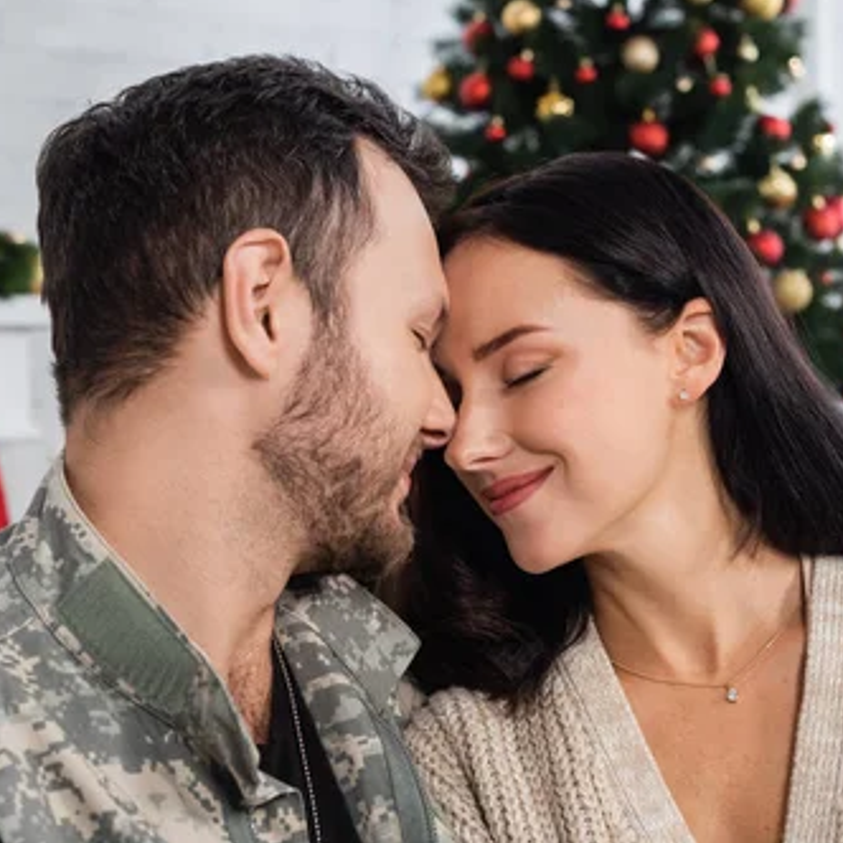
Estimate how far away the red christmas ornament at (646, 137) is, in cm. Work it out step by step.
Edges: (650, 112), (650, 156)
Physical size ≈ 7.6 cm
Apparent size = 156 - 112 = 44 px
Focal length ≈ 1910 px
Depth = focal length * physical size / apparent size = 1910 * 7.6 / 44 = 329.9 cm
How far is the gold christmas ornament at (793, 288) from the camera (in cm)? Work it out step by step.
Edges: (793, 268), (793, 314)
Physical size ≈ 7.8 cm
Apparent size = 314 - 268 = 46 px
Depth = focal length * physical size / apparent size = 1910 * 7.8 / 46 = 323.9 cm
